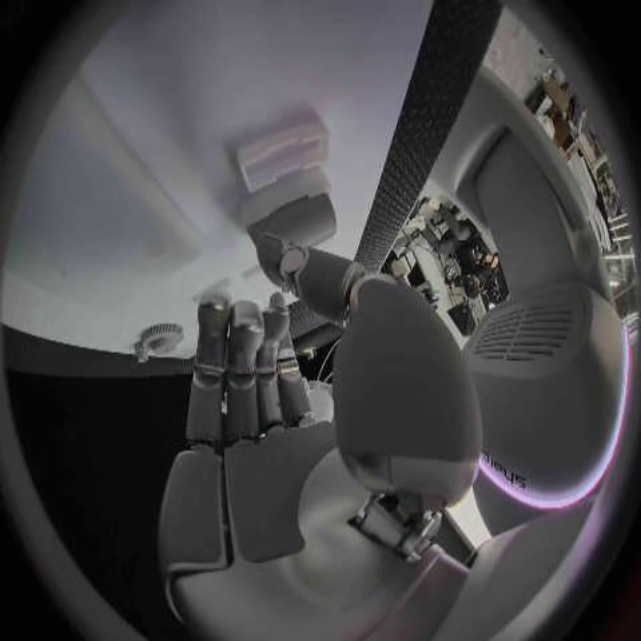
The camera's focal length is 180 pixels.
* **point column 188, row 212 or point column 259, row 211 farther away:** Point column 259, row 211.
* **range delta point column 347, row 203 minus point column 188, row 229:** 2.3 inches.
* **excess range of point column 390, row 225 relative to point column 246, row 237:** 4.2 inches.
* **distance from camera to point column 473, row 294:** 68.1 inches.
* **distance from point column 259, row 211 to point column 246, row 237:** 1.0 inches.
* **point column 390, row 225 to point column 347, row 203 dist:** 4.9 inches.
